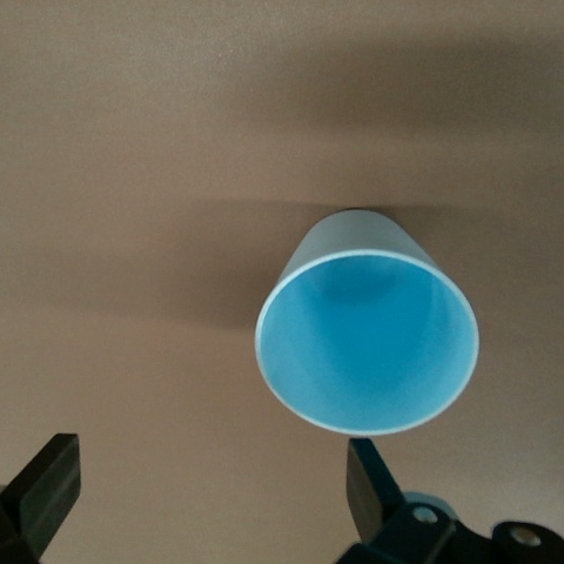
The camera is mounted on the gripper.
> Hey, is the hand aimed at the cup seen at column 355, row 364 to within about 4 centimetres?
No.
> What is the projected distance from the fingertips to the cup along the approach direction? Round it. Don't use digits.
Four centimetres.
